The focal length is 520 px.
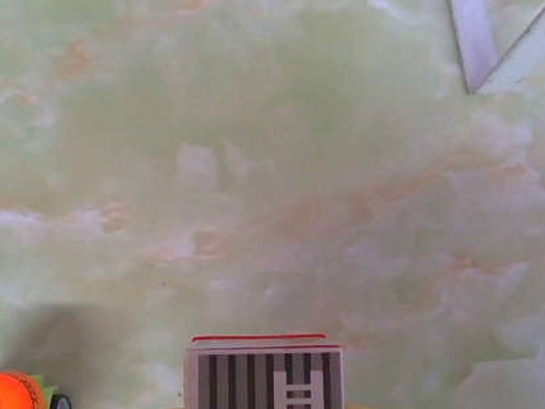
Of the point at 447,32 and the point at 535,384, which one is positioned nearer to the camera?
the point at 535,384

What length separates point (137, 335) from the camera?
15.1cm

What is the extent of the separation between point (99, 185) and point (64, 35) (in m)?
0.056

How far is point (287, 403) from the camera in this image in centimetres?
7.9

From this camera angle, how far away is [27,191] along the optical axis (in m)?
0.162

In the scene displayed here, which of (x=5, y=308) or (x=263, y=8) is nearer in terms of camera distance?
(x=5, y=308)

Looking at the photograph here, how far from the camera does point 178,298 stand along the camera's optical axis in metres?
0.155

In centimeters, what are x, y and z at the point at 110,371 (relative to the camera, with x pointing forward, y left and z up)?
(14.8, 4.7, -4.9)

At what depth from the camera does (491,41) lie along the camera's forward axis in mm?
182

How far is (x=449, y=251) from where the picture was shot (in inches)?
6.42

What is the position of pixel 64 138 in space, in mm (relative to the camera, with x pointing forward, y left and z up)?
(167, 68, 21)

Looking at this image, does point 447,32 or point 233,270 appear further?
point 447,32

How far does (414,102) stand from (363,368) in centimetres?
8.9

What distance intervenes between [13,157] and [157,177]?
0.154 ft

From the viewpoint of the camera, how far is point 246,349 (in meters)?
0.081

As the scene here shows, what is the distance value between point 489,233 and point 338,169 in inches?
2.05

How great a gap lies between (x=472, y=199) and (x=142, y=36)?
123 millimetres

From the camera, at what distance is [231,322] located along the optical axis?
0.154 m

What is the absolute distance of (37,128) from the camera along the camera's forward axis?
16.8 centimetres

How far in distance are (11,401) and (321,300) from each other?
8.8 cm

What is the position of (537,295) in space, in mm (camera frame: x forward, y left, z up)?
(161, -82, -28)
